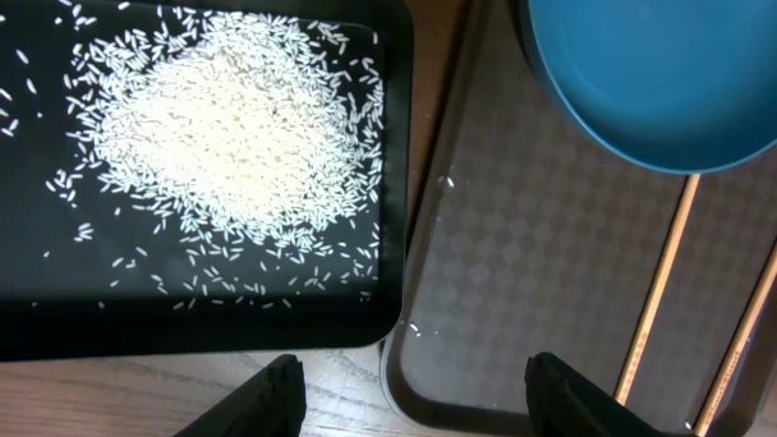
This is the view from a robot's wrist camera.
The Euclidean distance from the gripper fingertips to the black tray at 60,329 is 9.1 inches.
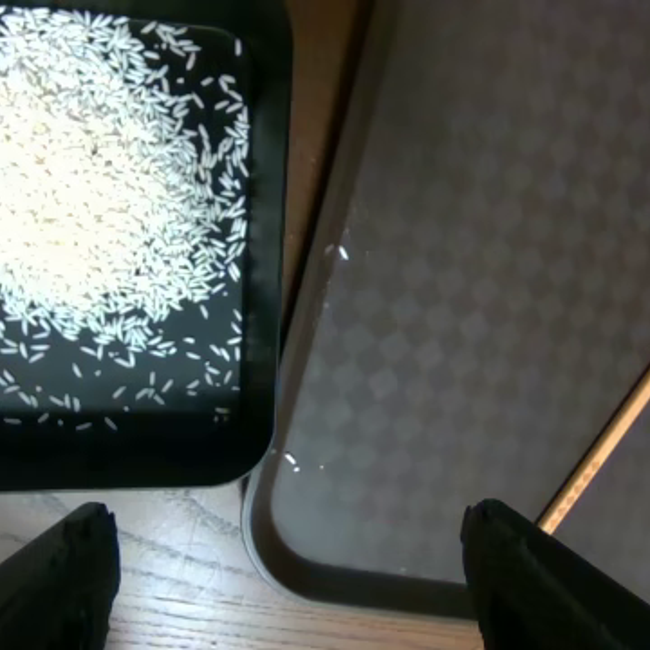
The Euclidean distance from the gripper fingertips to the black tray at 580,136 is 9.8 inches.
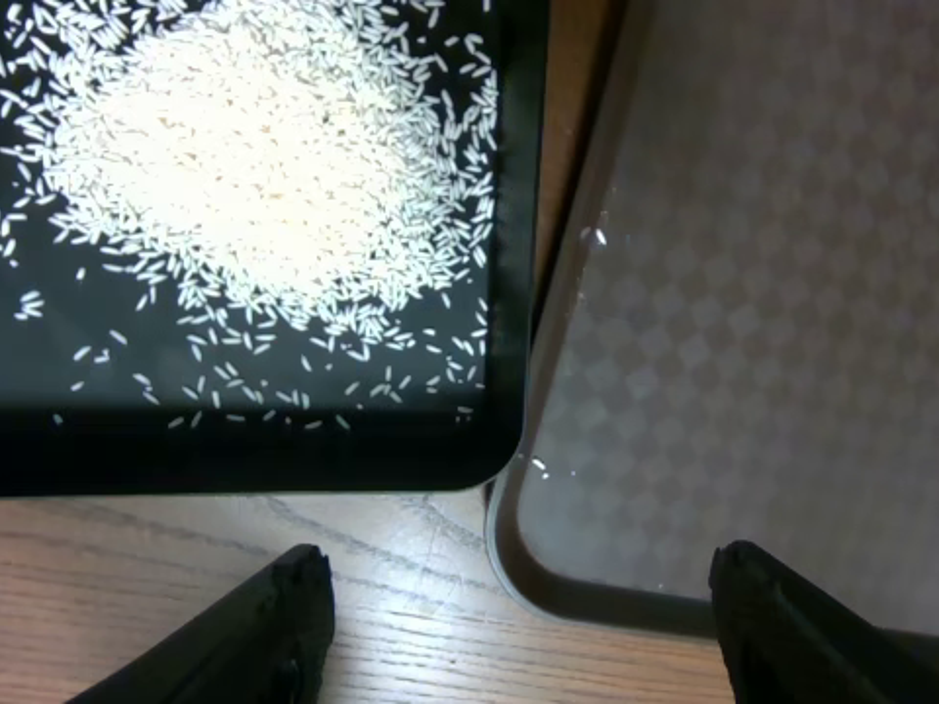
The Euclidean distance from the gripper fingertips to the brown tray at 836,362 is 9.1 inches.
